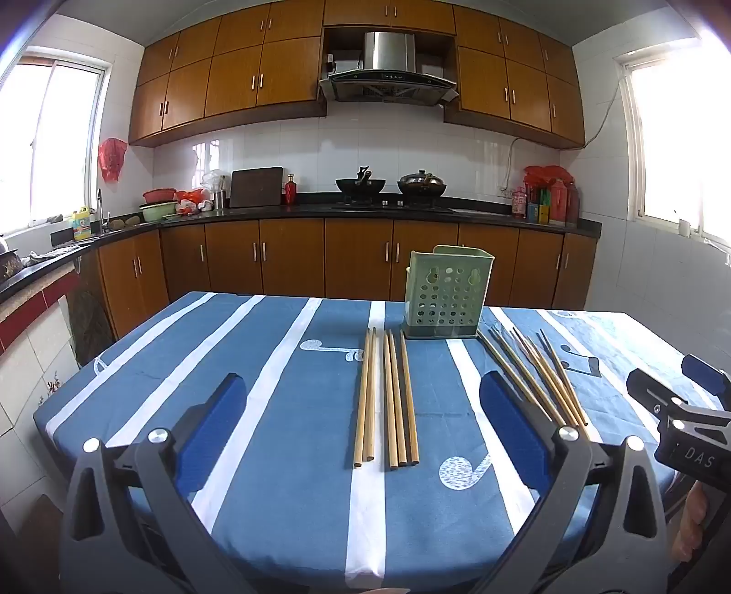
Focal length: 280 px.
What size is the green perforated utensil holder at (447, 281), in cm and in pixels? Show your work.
Actual size ≈ 15.0 cm
Edges: (445, 337), (452, 246)
Apparent size = √((452 − 445)² + (337 − 246)²) = 91 px
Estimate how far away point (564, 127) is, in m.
1.367
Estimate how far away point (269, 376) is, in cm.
33.2
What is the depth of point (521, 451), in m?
0.070
